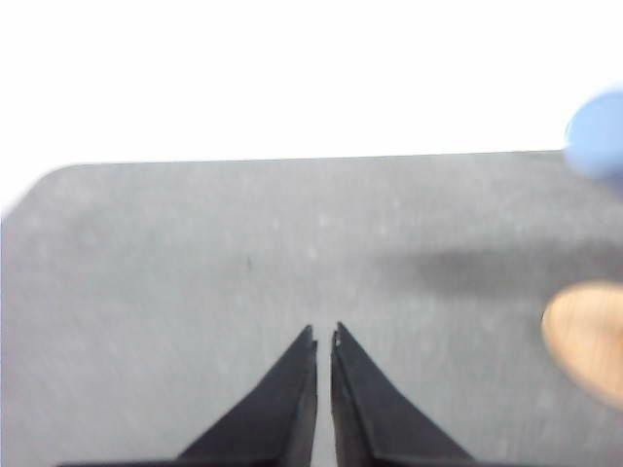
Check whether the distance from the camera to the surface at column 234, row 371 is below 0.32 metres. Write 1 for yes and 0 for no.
0
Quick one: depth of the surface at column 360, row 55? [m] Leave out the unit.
0.66
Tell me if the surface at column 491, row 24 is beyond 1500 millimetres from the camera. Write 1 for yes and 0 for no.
0
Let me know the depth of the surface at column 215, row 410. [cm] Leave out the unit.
38
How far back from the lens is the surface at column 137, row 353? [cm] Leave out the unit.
42
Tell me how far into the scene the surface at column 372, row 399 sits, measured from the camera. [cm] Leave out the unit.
9
